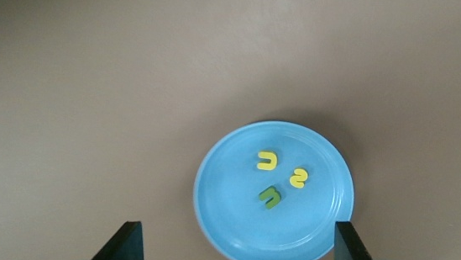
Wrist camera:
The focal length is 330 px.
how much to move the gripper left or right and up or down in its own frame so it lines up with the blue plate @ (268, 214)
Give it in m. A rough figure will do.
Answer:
right 0.02 m, down 0.10 m
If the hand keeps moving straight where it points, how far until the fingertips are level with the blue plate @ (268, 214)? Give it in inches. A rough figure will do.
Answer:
10 in
